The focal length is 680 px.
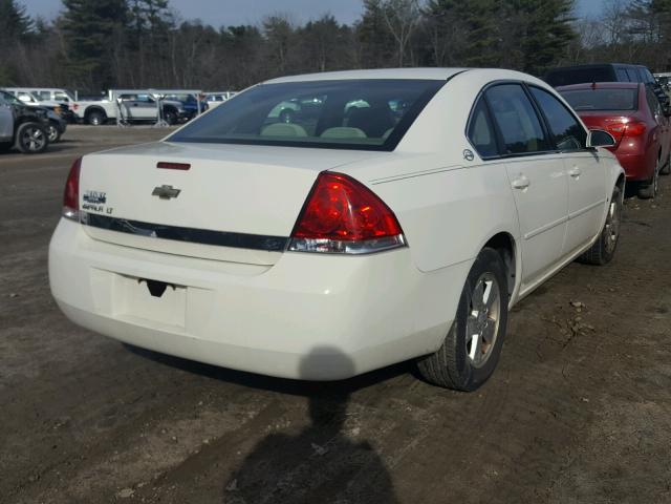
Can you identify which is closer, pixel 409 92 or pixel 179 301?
pixel 179 301

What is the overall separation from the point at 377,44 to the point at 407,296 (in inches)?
1966

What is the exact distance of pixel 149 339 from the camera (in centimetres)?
290

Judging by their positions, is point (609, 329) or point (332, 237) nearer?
point (332, 237)

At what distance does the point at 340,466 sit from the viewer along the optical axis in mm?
2729

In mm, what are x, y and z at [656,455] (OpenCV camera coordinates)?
(1333, 842, 2818)

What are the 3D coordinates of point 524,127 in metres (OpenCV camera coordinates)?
(1.12, -0.73, 4.01)

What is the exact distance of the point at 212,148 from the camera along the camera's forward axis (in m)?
3.16

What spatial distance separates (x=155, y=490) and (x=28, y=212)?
6.89 meters

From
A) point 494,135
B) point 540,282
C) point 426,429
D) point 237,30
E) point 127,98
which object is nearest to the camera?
point 426,429

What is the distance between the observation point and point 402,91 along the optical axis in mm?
3490

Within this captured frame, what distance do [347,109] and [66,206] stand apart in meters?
1.48

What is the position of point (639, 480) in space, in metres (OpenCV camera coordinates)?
(1.18, 0.89, 2.64)

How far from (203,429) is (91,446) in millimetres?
475

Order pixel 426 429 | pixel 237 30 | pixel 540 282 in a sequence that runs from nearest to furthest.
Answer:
pixel 426 429, pixel 540 282, pixel 237 30

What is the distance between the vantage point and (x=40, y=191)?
1044 cm

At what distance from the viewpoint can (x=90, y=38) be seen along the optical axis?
66.0 meters

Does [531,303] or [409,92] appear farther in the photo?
[531,303]

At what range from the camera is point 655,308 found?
470 cm

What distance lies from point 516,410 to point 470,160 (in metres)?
1.20

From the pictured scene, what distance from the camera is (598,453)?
2.83m

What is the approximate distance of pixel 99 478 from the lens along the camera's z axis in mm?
2674

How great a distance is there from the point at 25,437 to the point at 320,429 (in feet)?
4.25
